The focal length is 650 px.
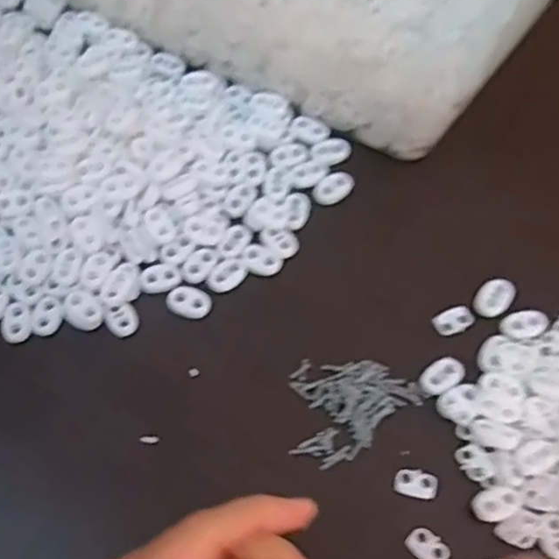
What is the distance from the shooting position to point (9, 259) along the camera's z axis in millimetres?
338

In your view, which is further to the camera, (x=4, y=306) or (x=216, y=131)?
(x=216, y=131)

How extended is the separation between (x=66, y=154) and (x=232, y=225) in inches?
3.98

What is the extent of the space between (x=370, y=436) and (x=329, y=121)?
0.641 ft

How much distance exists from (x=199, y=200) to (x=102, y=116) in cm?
7.3

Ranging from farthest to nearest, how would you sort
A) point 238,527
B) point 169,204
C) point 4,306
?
point 169,204, point 4,306, point 238,527

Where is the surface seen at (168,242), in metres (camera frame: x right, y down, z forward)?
(-0.063, -0.020, 0.363)

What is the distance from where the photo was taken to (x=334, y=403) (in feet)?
1.104

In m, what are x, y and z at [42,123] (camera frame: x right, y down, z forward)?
(-0.136, -0.087, 0.369)

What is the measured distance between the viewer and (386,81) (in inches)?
15.26

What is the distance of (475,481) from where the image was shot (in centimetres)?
33.0

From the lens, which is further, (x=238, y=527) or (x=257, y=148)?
(x=257, y=148)

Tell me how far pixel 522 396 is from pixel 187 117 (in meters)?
0.240

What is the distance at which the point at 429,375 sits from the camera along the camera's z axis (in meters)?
0.352

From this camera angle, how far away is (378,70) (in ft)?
1.281

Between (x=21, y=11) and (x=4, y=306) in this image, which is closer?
(x=4, y=306)

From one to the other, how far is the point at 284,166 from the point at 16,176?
0.155 m

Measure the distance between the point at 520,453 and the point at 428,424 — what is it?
0.145ft

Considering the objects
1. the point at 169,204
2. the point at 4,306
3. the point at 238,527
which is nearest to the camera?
the point at 238,527

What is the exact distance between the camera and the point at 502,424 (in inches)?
13.23

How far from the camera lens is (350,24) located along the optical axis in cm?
40.2

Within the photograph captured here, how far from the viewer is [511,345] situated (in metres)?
0.364

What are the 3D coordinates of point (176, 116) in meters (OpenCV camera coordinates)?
(-0.062, -0.093, 0.394)
